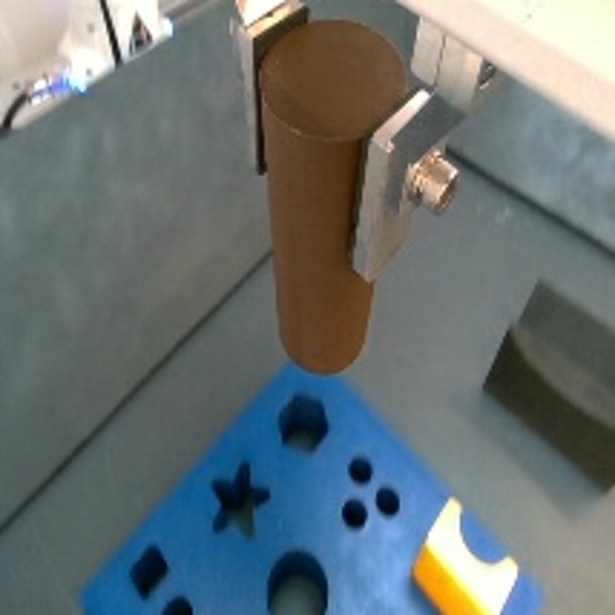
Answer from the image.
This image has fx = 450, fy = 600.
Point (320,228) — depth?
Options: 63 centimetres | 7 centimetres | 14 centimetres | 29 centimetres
14 centimetres
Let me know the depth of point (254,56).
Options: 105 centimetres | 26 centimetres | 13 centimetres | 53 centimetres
13 centimetres
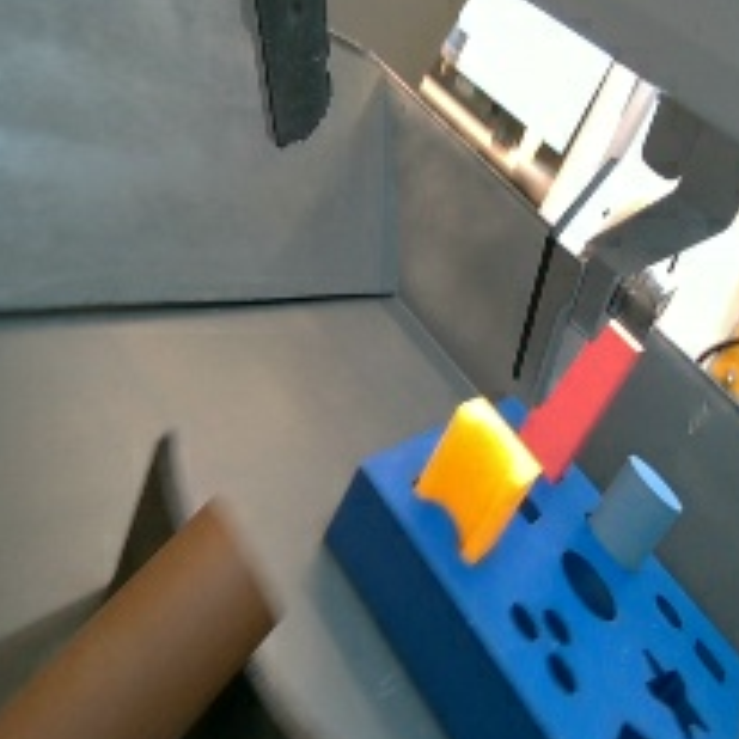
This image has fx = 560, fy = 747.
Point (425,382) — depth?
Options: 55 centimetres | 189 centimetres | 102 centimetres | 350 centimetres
55 centimetres
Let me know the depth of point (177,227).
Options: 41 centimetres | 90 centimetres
41 centimetres
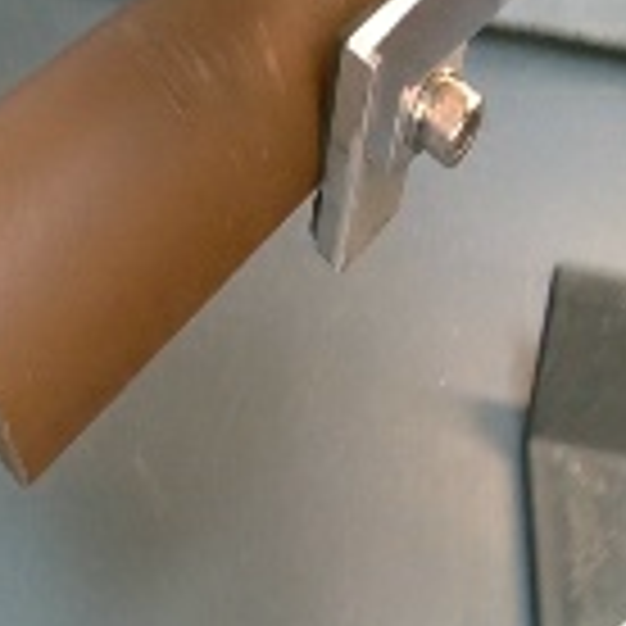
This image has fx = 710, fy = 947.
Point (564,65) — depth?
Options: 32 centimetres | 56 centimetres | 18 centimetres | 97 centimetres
32 centimetres
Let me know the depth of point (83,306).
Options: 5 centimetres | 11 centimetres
11 centimetres
